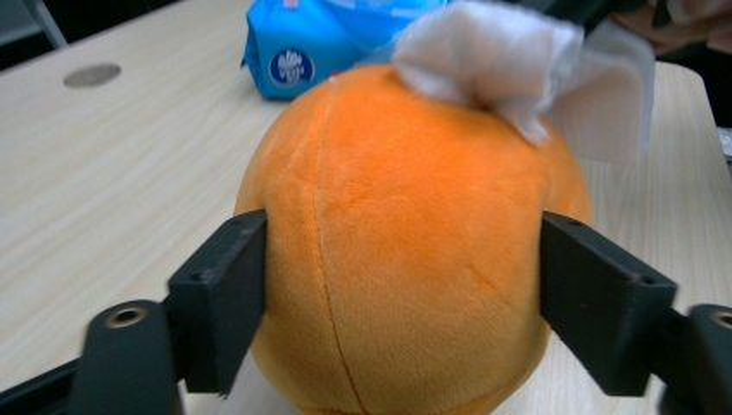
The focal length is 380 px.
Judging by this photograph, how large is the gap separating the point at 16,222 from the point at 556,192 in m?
0.29

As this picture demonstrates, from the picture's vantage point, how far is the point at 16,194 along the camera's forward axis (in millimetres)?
240

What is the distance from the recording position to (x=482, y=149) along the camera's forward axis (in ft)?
0.32

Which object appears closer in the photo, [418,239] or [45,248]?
[418,239]

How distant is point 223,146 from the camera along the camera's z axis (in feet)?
0.90

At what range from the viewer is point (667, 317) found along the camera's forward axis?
0.214 feet

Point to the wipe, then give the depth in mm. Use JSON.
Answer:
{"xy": [492, 59], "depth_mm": 96}

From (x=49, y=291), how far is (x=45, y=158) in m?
0.13

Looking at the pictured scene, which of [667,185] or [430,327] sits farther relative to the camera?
[667,185]

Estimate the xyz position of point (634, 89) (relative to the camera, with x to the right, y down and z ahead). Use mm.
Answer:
(90, -40, 125)

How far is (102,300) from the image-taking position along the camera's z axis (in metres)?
0.19

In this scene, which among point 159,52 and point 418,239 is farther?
point 159,52

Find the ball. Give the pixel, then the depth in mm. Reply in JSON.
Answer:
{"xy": [406, 260], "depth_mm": 76}

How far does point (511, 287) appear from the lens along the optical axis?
80 millimetres

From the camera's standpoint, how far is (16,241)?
21.3cm

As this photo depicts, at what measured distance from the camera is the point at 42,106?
1.036 feet

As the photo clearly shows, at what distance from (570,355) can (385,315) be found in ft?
0.42

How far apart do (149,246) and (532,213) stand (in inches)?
7.99

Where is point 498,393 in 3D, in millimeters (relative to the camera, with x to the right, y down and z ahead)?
(29, 41, 83)
